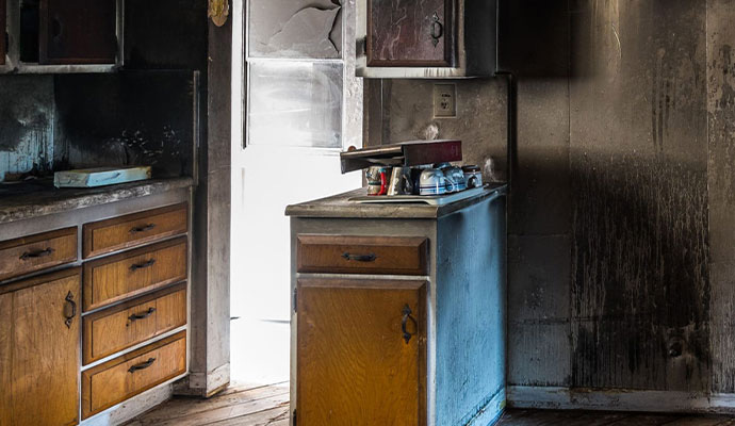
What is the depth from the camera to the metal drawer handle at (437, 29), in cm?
378.1
